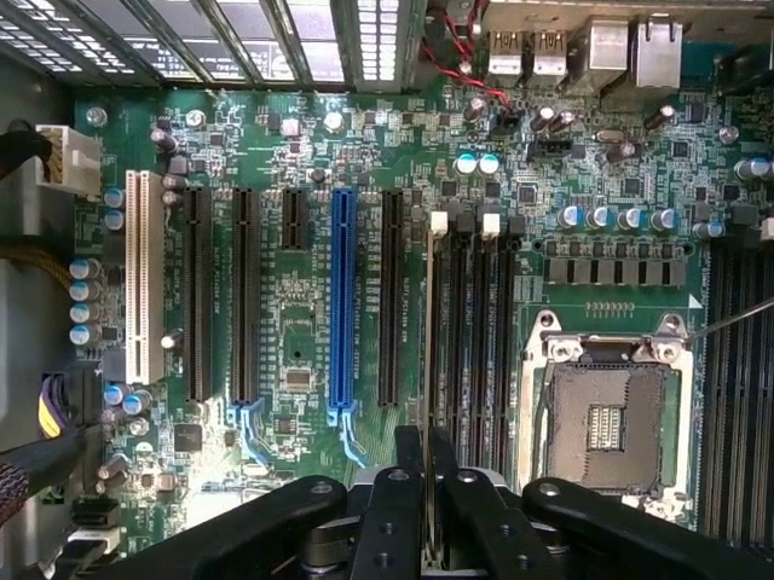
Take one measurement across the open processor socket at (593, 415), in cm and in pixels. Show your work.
Real size ≈ 7.7 cm
Edges: (519, 413), (691, 418)
Size in the image = √((691 - 519)² + (418 - 413)²) = 172 px
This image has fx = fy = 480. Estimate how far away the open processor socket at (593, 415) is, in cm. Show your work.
Distance from the camera = focal length · real size / size in the image = 480 · 7.7 / 172 = 21.5 cm
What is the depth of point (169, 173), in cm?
19.3
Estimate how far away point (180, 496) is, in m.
0.207
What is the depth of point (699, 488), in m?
0.211
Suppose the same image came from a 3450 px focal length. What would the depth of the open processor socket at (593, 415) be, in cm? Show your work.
Distance from the camera = focal length · real size / size in the image = 3450 · 7.7 / 172 = 154.4 cm
